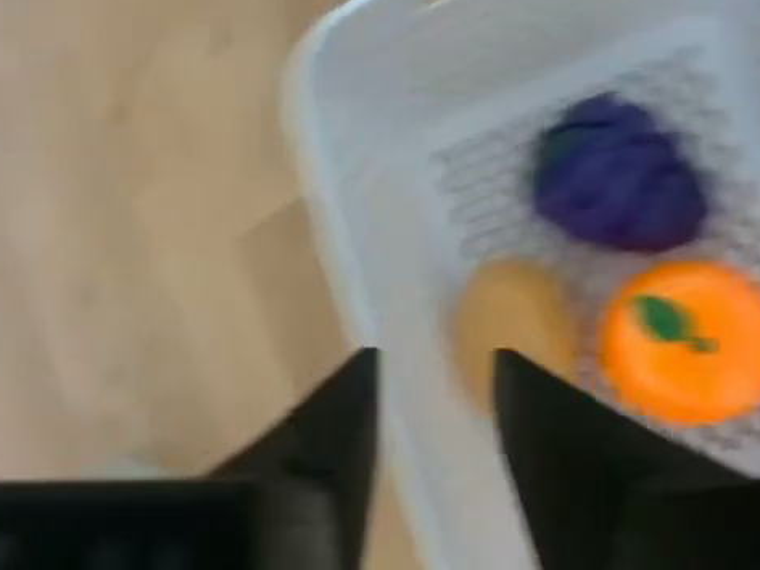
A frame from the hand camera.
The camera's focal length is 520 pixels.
(1) In the photo, compared with the tan oval fruit located at (512, 314), is the dark purple produce down or up?
Solution: up
(2) From the camera's view, does the bright orange round fruit located at (696, 337) sit to the right or to the left of the tan oval fruit located at (512, 314)?
Solution: right
(3) Toward the bright orange round fruit located at (696, 337) in the image: is the dark purple produce moved up or down?
Solution: down
(4) Is a finger opening of 4 centimetres too small for the dark purple produce?
Solution: yes
(5) Which way sideways should the dark purple produce move so that it sits halfway across the photo horizontally?
Solution: left
